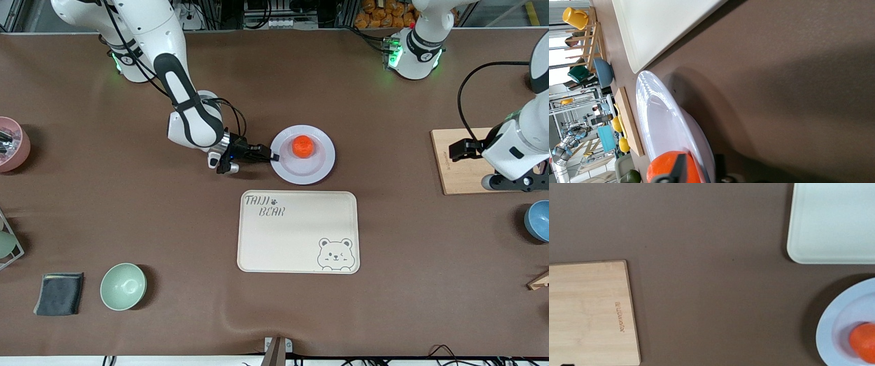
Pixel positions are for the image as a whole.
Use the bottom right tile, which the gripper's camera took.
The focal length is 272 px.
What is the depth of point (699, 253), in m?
0.516
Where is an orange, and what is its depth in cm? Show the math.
Position in the image: (872, 343)
Edges: (871, 322), (871, 363)
Size in pixels = 363 - 322 = 41 px
Actual size ≈ 7.5 cm
Distance from the camera = focal length × actual size / size in pixels = 272 × 7.5 / 41 = 49.8 cm
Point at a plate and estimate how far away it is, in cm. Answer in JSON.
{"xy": [839, 325], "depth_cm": 52.7}
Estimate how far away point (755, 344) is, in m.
0.572
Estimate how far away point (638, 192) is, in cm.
48.7
